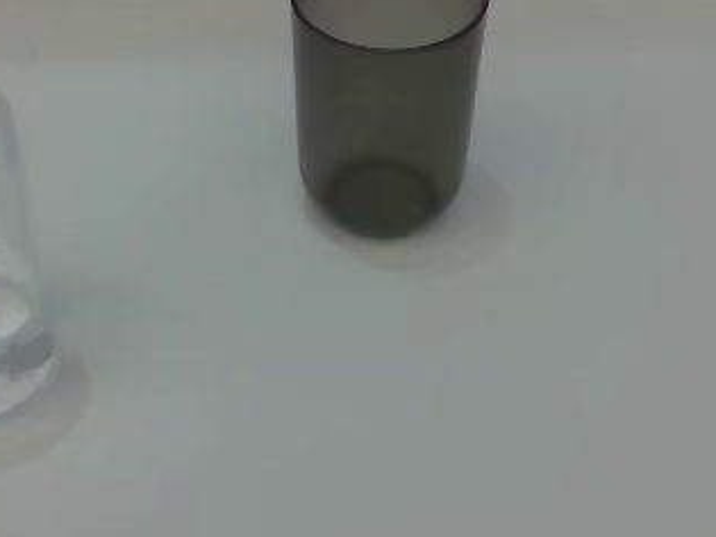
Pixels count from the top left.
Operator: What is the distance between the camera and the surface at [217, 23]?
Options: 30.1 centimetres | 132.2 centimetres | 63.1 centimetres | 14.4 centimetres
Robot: 63.1 centimetres
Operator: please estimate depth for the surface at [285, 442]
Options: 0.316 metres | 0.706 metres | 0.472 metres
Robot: 0.472 metres
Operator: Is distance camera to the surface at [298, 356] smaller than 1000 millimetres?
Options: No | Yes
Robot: Yes
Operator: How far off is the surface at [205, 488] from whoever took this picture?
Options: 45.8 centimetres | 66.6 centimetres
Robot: 45.8 centimetres
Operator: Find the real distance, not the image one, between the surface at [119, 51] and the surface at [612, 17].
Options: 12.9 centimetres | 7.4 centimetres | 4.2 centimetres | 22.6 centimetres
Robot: 22.6 centimetres
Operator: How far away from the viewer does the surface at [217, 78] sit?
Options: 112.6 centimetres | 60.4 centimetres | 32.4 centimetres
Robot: 60.4 centimetres
